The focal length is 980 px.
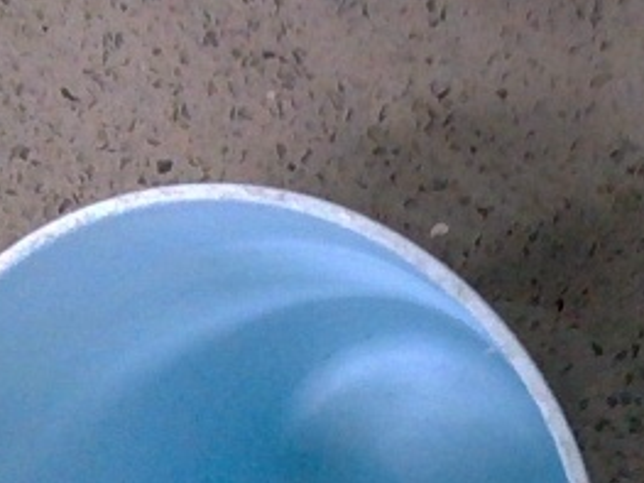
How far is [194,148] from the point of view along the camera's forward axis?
0.184m

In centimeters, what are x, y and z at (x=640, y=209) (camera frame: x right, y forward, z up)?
(5.2, 15.5, 0.5)

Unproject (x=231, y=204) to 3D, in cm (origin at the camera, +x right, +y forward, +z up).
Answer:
(-0.8, 9.4, 0.3)

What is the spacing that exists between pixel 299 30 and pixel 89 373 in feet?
0.276

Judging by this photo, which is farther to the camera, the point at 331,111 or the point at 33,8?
the point at 33,8

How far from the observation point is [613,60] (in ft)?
0.523

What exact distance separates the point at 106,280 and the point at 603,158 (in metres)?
0.087

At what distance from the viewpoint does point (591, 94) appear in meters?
0.160

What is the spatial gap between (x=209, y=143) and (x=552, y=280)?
6.7 centimetres

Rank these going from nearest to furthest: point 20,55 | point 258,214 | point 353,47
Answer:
point 258,214, point 353,47, point 20,55

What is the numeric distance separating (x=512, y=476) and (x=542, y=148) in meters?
0.055

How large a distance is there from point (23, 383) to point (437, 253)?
0.077 metres

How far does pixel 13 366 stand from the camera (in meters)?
0.108

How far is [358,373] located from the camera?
0.547 feet

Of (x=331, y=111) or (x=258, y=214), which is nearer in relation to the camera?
(x=258, y=214)

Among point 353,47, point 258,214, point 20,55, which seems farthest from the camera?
point 20,55

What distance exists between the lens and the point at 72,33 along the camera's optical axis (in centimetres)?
19.5

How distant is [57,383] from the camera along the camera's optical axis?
0.373 ft

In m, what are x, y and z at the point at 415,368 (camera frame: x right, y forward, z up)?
(0.016, 0.163, -0.021)

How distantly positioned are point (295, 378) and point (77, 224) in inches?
2.97

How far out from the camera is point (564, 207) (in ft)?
0.523

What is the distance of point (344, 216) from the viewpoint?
3.47 inches
